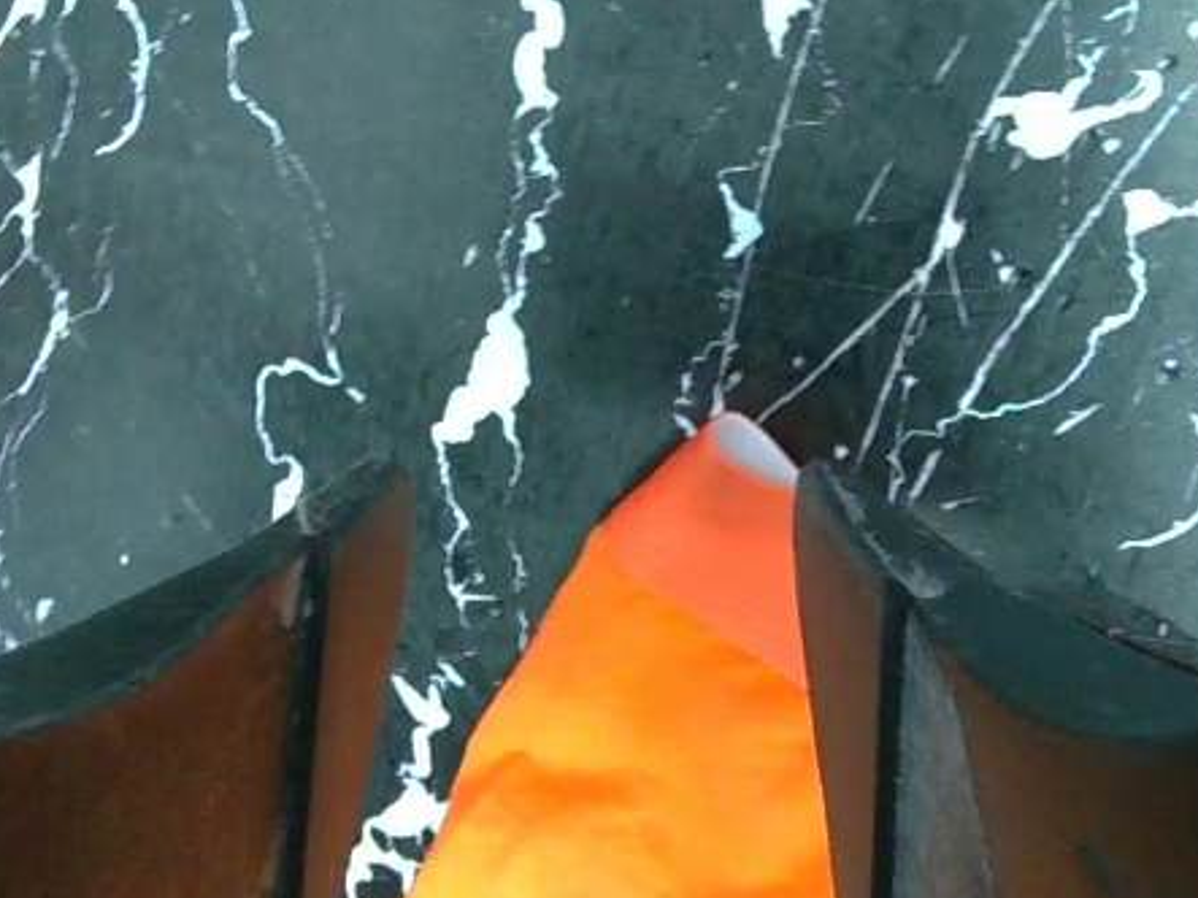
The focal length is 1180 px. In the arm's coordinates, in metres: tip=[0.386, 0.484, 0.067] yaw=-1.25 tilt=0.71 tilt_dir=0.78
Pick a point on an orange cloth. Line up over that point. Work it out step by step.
Orange cloth: at (626, 864)
Going straight down, the gripper lands at: (704, 392)
Offset right in the image ≈ -0.009 m
Offset up in the image ≈ -0.081 m
Image right, in the arm's axes = (cos(yaw), sin(yaw)) = (cos(-1.25), sin(-1.25)) = (0.315, -0.949)
Image up, in the arm's axes = (-sin(yaw), cos(yaw)) = (0.949, 0.315)
Move = offset right · image right + offset up · image up = -0.009 · (0.315, -0.949) + (-0.081) · (0.949, 0.315) = (-0.080, -0.017) m
Goal = tip + move = (0.386, 0.484) + (-0.080, -0.017) = (0.306, 0.467) m
Distance to move = √((-0.080)² + (-0.017)²) = 0.082 m
Lined up to begin with (within 0.02 m)? 0.082 ≥ 0.02, so no
